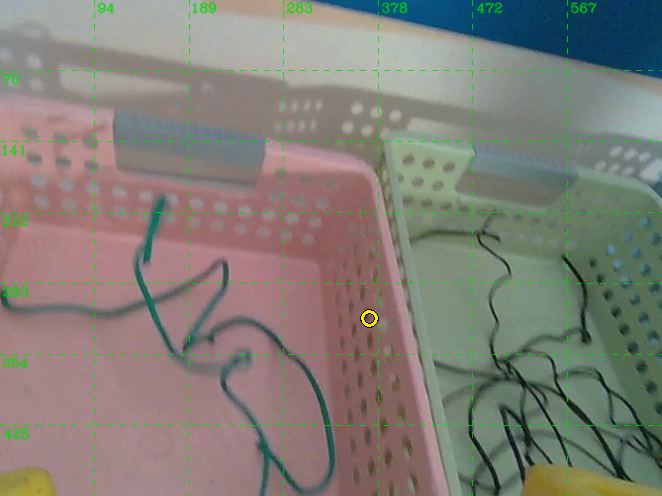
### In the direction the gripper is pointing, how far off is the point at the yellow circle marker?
Looks like 0.161 m.

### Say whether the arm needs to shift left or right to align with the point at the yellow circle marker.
Going by the photo, right.

